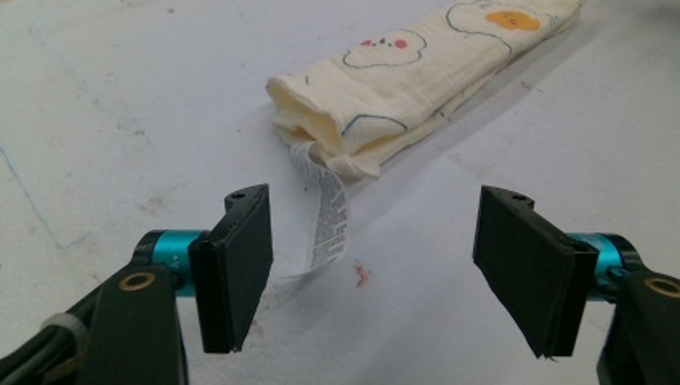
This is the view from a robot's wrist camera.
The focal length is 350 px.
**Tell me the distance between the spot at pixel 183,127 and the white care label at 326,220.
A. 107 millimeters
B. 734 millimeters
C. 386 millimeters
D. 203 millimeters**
A.

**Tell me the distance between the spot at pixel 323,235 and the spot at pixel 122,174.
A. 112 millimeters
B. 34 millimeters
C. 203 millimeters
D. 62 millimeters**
A.

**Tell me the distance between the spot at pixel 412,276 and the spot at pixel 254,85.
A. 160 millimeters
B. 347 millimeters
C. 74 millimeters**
A.

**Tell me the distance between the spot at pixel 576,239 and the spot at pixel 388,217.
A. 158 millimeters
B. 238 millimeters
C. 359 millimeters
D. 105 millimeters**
D.

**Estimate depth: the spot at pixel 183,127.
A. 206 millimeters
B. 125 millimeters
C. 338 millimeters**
A.

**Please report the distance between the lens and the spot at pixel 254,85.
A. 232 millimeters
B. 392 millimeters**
A.

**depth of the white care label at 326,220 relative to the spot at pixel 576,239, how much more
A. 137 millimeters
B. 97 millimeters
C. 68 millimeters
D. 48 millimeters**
B.

